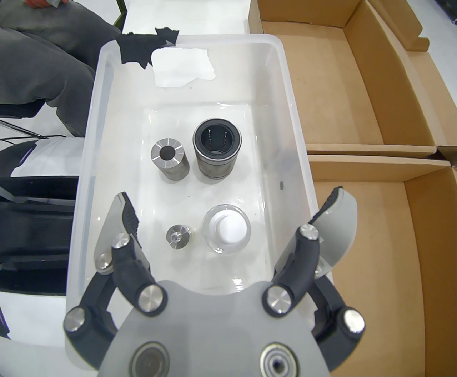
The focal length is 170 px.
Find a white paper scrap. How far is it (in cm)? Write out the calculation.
Location: (182, 68)
Edges: (153, 70), (209, 60)
Size in pixels = √((209 - 153)² + (70 - 60)²) = 57 px
Real size ≈ 7.2 cm
Depth = focal length · real size / size in pixels = 170 · 7.2 / 57 = 21.5 cm
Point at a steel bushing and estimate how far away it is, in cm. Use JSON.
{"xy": [169, 157], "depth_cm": 20.2}
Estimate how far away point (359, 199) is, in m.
0.237
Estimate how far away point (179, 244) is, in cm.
17.0
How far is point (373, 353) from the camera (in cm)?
18.6
